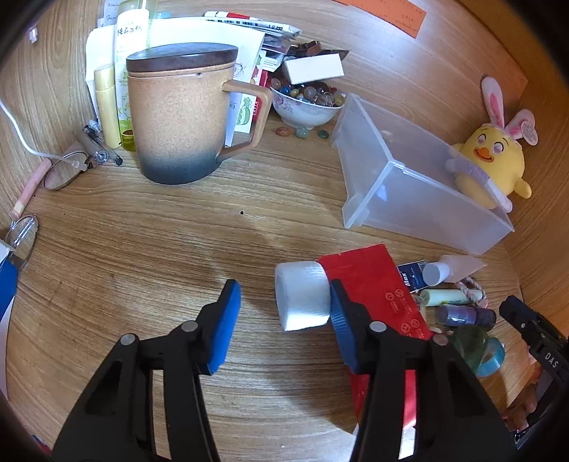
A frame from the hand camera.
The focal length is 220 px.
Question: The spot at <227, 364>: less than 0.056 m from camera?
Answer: no

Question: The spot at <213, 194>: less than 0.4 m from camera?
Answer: yes

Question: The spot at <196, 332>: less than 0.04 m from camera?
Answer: no

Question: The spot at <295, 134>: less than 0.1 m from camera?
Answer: no

